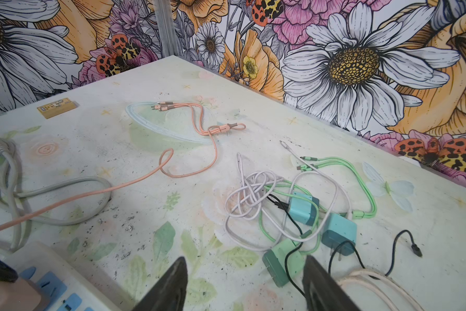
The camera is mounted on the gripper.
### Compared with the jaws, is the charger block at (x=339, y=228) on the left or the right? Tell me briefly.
Pretty sure it's right.

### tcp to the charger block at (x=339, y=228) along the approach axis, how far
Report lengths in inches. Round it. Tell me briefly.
That'd be 5 inches.

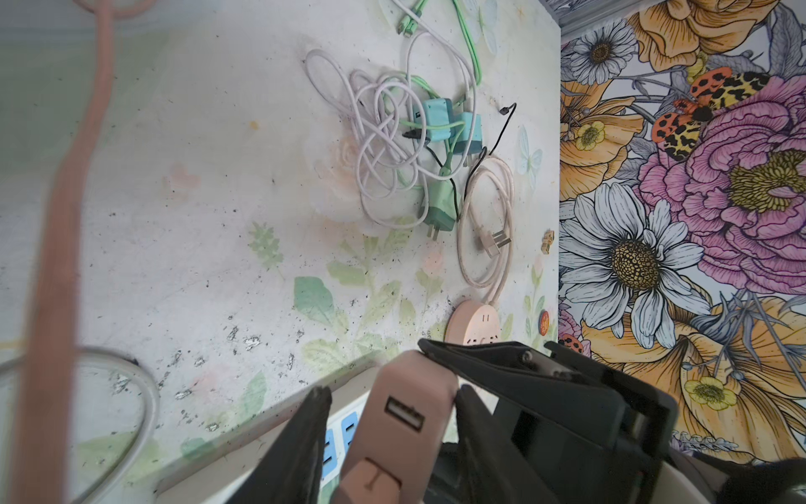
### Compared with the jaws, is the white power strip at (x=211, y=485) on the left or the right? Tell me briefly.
Pretty sure it's left.

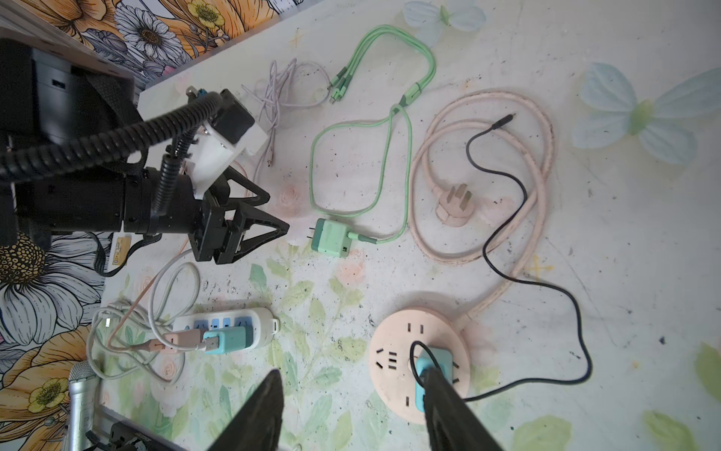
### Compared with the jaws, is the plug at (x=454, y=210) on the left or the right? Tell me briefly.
Pretty sure it's right.

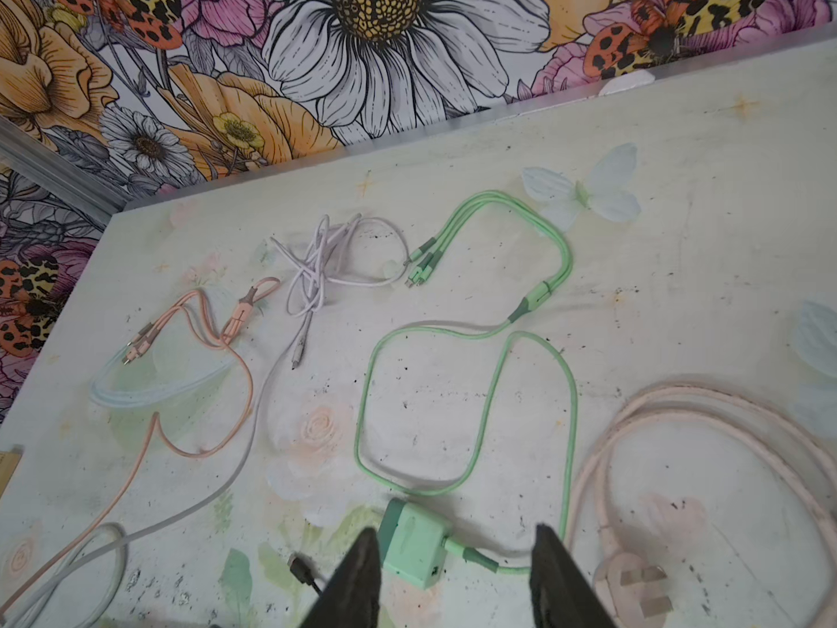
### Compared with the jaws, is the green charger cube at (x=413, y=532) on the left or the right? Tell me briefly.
Pretty sure it's left.

